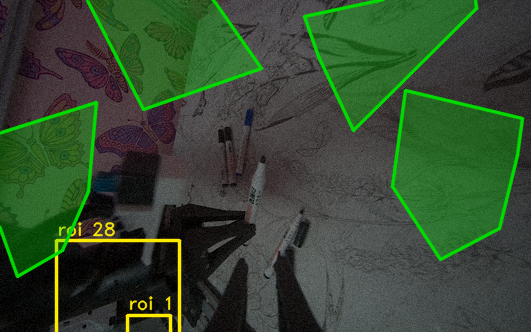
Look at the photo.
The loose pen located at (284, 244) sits 29.7 centimeters from the camera.
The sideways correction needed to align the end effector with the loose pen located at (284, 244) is 4.0 centimeters right.
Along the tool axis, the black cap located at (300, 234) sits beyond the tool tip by 14.5 centimeters.
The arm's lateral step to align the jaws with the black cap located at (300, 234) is 6.4 centimeters right.
